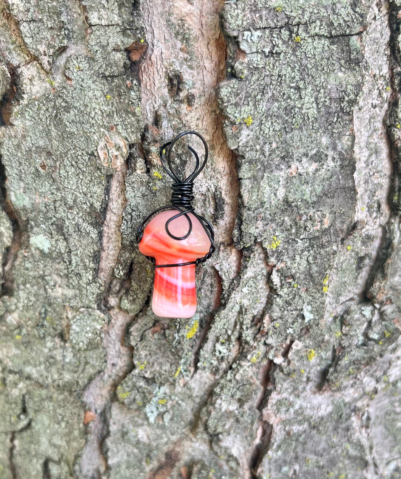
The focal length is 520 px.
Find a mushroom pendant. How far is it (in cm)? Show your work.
Pixel: (176, 241)
Edges: (172, 316), (184, 132)
Size in pixels = sqrt((184 - 172)**2 + (316 - 132)**2) = 184 px
Real size ~ 5.8 cm
Distance from the camera = focal length * real size / size in pixels = 520 * 5.8 / 184 = 16.4 cm
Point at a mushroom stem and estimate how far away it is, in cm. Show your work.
Pixel: (174, 291)
Edges: (171, 317), (178, 261)
Size in pixels = sqrt((178 - 171)**2 + (317 - 261)**2) = 56 px
Real size ~ 1.8 cm
Distance from the camera = focal length * real size / size in pixels = 520 * 1.8 / 56 = 16.7 cm
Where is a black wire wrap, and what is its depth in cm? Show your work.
Pixel: (181, 200)
Edges: (181, 266), (183, 132)
Size in pixels = sqrt((183 - 181)**2 + (266 - 132)**2) = 134 px
Real size ~ 4.3 cm
Distance from the camera = focal length * real size / size in pixels = 520 * 4.3 / 134 = 16.7 cm
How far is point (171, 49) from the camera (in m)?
0.167
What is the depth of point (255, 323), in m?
0.184
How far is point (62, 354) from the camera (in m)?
0.182
